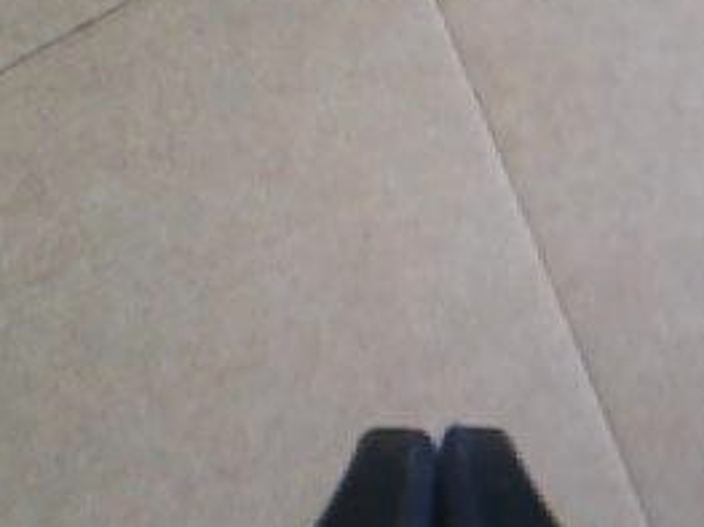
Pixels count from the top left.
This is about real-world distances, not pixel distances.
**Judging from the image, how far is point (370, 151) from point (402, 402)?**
~50 mm

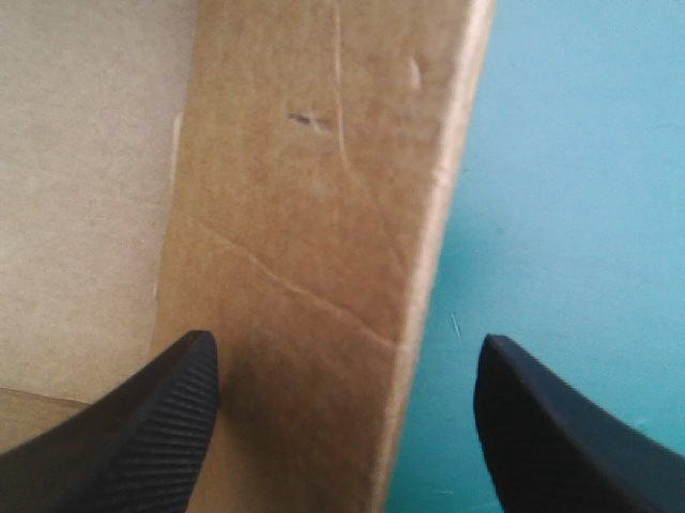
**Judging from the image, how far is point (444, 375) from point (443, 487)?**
~44 mm

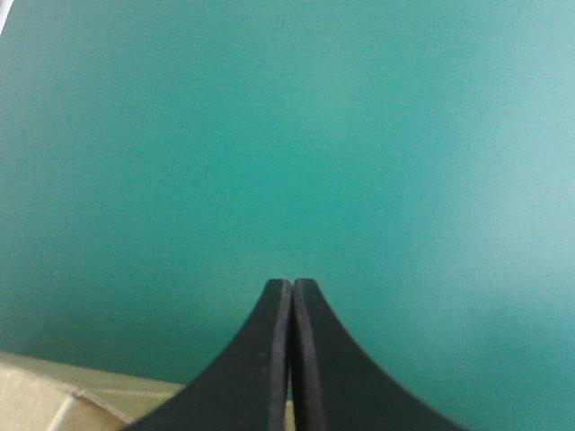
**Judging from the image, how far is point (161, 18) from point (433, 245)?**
~363 mm

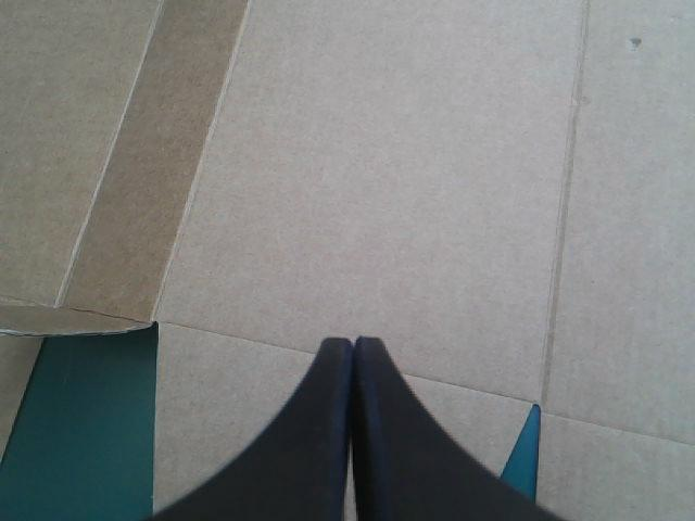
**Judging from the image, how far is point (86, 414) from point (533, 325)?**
~223 mm

